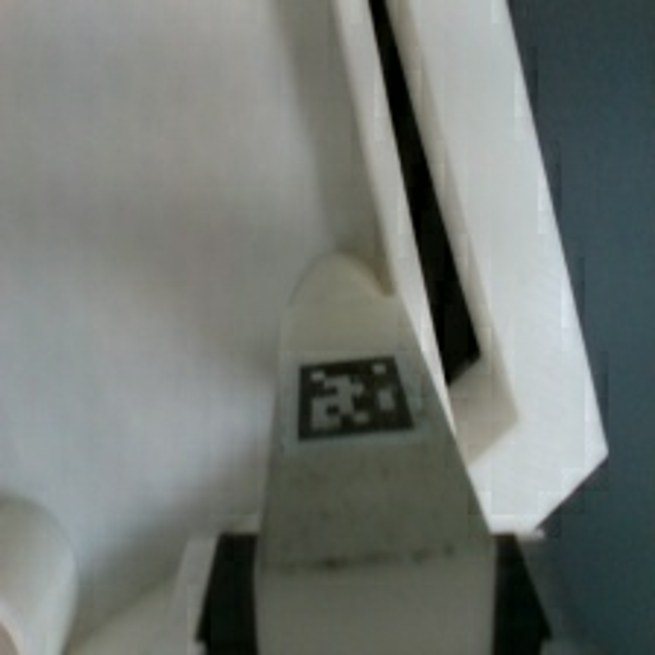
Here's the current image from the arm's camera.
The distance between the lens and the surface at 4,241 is 14 cm.
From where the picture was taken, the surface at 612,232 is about 15 cm away.
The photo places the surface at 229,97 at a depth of 14 cm.
